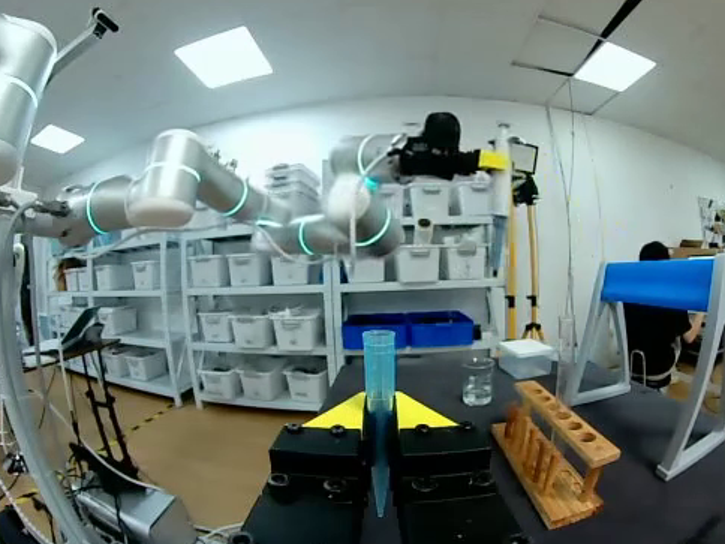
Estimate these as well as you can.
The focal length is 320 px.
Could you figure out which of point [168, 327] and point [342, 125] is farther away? point [342, 125]
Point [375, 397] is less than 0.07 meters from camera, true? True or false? false
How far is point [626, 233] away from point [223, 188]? approx. 3.40 meters
